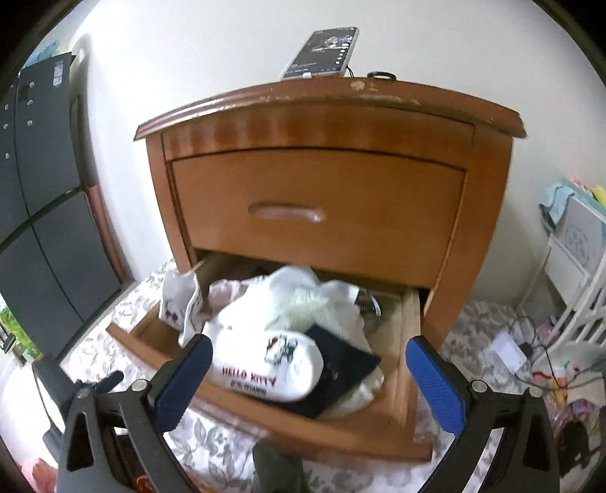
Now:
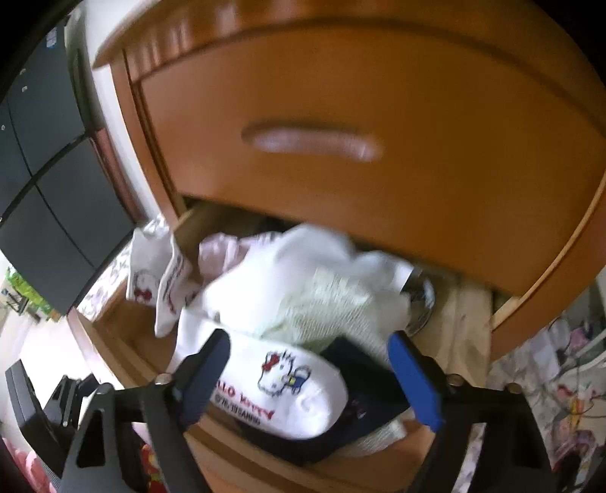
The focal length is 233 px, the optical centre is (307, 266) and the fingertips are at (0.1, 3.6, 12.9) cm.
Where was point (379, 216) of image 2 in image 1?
[329, 253]
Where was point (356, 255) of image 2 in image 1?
[321, 284]
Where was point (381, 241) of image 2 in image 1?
[333, 269]
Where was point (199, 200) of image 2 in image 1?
[209, 252]
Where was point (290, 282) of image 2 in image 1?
[280, 297]
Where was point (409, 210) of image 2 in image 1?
[345, 247]
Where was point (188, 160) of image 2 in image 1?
[205, 224]
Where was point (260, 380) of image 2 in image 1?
[266, 355]
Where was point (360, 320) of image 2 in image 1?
[324, 313]
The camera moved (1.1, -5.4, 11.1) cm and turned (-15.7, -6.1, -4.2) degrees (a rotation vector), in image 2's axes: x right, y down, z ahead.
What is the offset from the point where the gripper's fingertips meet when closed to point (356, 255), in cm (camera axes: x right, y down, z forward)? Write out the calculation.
Same point in image 1: (321, 284)
Lens distortion: small
With the camera's turn undone = (321, 284) rotated by (15.7, 6.1, 4.2) degrees = (348, 221)
Disparity in y = 221 - 255 = -34 px
Pixels from centre = 221 - 266 = -45 px
Depth = (focal length * move down - pixels from centre * move ahead) / disparity = (233 * (-5.4) - (-45) * 11.1) / (-34) = (-1258.2 - (-499.5)) / (-34) = -758.7 / (-34) = 22.3 cm
Right of the camera ≈ 4.9 cm
Down from the camera ≈ -1.1 cm
From the fingertips = (right, down, depth) - fingertips = (4.9, -1.1, 22.3) - (0.1, 3.6, 12.9) = (4.8, -4.7, 9.4) cm
Is that point where the fingertips would close? no
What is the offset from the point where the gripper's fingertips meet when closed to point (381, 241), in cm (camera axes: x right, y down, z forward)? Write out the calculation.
Same point in image 1: (333, 269)
Lens distortion: small
With the camera's turn undone = (333, 269) rotated by (15.7, 6.1, 4.2) degrees = (362, 206)
Disparity in y = 206 - 241 = -35 px
Pixels from centre = 206 - 266 = -60 px
Depth = (focal length * move down - pixels from centre * move ahead) / disparity = (233 * (-5.4) - (-60) * 11.1) / (-35) = (-1258.2 - (-666)) / (-35) = -592.2 / (-35) = 16.9 cm
Right of the camera ≈ 5.7 cm
Down from the camera ≈ -1.9 cm
From the fingertips = (right, down, depth) - fingertips = (5.7, -1.9, 16.9) - (0.1, 3.6, 12.9) = (5.6, -5.5, 4.0) cm
Is that point where the fingertips would close? no
